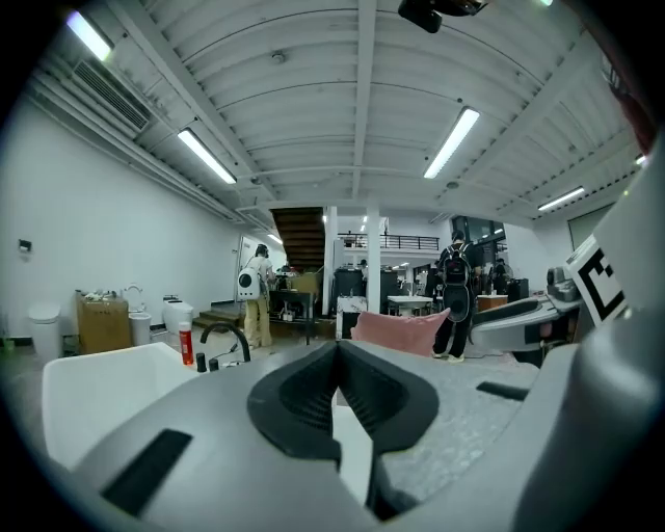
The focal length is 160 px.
Prompt: Measure how much further back point [310, 204] is relative to point [223, 338].
Response: By about 1.02 m.

Prompt: Between point [253, 270] and point [444, 149], which is nearer the lens?
Response: Point [444, 149] is closest.

Prompt: For this photo, is point [415, 163] or point [415, 191] closer to the camera?
Response: It's point [415, 163].

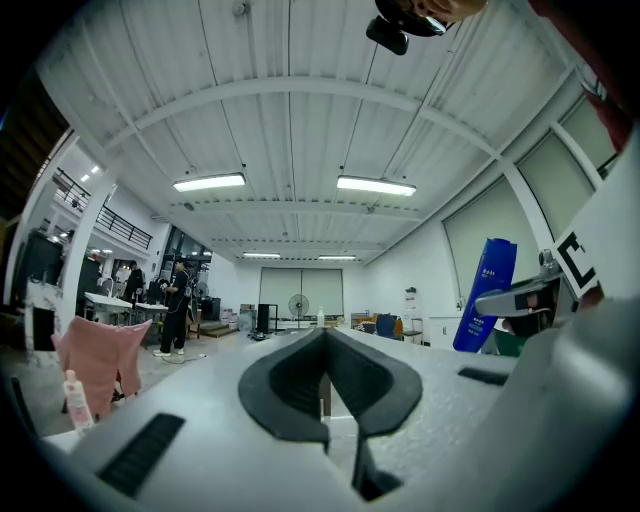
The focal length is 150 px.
Prompt: Measure how much further back point [298, 312] is relative to point [226, 183].
Response: By about 3.38 m.

Prompt: Between point [424, 160] and point [398, 300], which is nearer the lens?
Response: Point [424, 160] is closest.

Prompt: For this photo, is point [353, 245] or point [286, 154] closer to the camera?
Response: It's point [286, 154].

